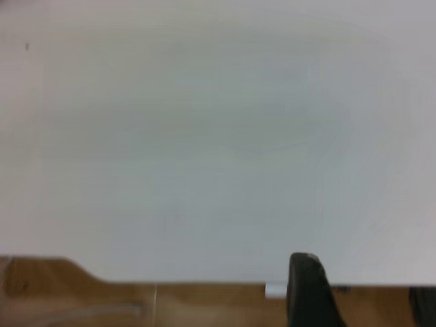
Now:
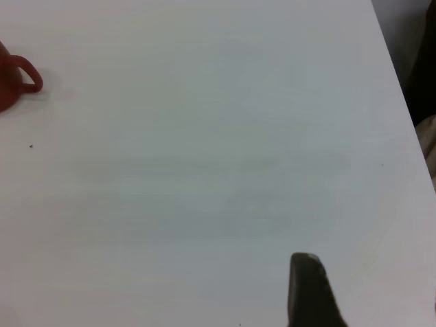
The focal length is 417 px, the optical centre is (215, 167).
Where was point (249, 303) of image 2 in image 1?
[255, 233]
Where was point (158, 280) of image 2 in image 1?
[163, 207]
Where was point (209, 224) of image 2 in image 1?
[216, 150]
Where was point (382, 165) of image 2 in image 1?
[408, 89]
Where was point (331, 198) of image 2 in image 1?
[349, 125]
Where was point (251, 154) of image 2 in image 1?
[265, 72]
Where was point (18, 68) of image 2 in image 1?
out of view
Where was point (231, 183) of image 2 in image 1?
[241, 106]
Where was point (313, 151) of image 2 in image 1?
[334, 71]
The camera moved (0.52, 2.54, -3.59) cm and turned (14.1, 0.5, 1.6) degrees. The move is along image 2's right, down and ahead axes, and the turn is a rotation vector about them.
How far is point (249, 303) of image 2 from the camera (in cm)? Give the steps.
Same point in image 1: (255, 233)
Lens distortion: small
Corrected for the turn = (255, 233) rotated by (-14.1, -0.5, -1.6) degrees = (258, 343)
Shift in y = 343 - 303 = 40 px
Pixels from centre = 343 - 167 = 176 px
Depth = (focal length * move down - pixels from centre * move ahead) / shift = (417 * 2.54 - 176 * (-3.59)) / 40 = (1059.18 - (-631.84)) / 40 = 1691.02 / 40 = 42.3 cm
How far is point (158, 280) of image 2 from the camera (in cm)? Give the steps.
Same point in image 1: (163, 207)
Lens distortion: small
Corrected for the turn = (163, 207) rotated by (-14.1, -0.5, -1.6) degrees = (159, 317)
Shift in y = 317 - 280 = 37 px
Pixels from centre = 317 - 167 = 150 px
Depth = (focal length * move down - pixels from centre * move ahead) / shift = (417 * 2.54 - 150 * (-3.59)) / 37 = (1059.18 - (-538.5)) / 37 = 1597.68 / 37 = 43.2 cm
